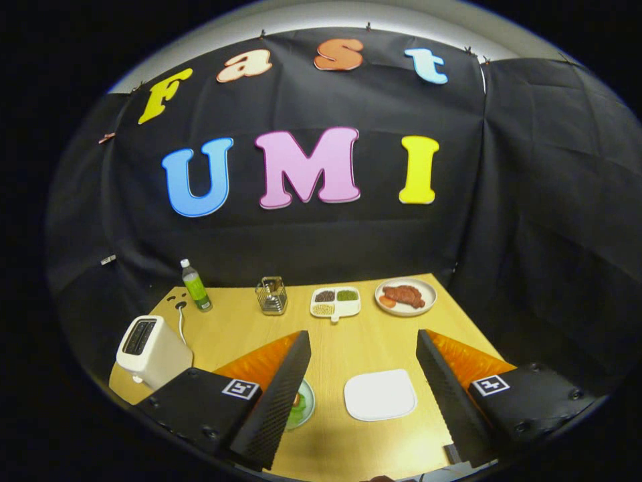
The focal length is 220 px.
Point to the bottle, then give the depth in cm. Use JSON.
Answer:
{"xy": [196, 286], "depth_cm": 63.9}

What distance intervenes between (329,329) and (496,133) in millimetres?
1096

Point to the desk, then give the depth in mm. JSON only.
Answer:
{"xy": [359, 335], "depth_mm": 522}

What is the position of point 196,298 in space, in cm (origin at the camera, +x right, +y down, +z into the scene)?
(-43.9, 21.1, 64.2)

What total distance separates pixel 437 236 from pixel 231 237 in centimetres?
81.9

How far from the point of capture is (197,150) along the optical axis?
669 millimetres

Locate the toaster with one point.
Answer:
(148, 351)

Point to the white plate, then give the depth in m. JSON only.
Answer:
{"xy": [380, 395], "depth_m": 0.311}

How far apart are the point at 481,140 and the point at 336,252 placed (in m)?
0.843

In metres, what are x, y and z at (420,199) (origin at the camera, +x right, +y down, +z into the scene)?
(0.370, -0.185, 0.758)

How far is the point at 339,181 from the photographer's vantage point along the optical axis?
73.0 cm

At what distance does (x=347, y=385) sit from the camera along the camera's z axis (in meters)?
0.352

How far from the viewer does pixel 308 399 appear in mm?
317

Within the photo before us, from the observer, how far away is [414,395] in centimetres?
28.6

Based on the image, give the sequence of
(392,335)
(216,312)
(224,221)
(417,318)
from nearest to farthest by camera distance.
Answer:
(392,335)
(417,318)
(216,312)
(224,221)

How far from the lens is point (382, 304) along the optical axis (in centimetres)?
60.1

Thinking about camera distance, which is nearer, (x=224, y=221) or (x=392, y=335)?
(x=392, y=335)

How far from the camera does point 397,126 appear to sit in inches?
25.94

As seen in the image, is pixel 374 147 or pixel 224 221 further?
pixel 224 221

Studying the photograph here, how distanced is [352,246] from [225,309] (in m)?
0.538

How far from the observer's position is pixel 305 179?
28.53 inches
